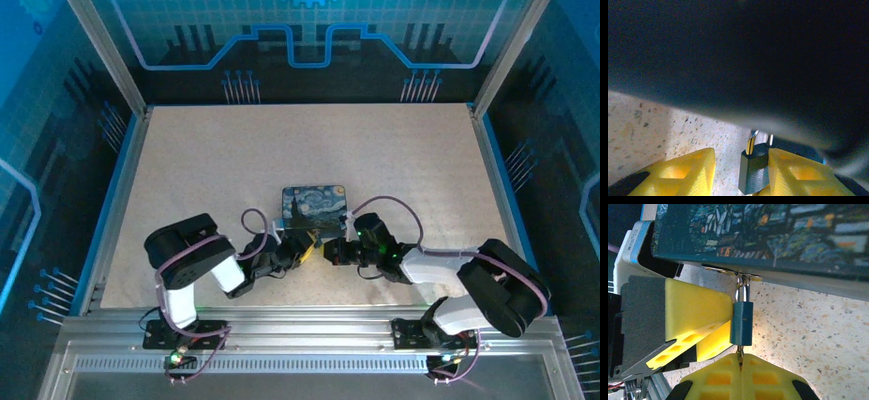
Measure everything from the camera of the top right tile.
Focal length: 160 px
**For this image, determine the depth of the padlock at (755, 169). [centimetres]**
That's 8.8 cm.

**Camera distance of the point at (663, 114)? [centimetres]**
Roughly 7.2 cm.

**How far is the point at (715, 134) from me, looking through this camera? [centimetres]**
The depth is 12.7 cm.

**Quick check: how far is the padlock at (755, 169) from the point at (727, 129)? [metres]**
0.065 m

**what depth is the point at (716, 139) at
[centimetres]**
Looks like 13.0 cm.

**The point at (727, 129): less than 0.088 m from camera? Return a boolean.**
false

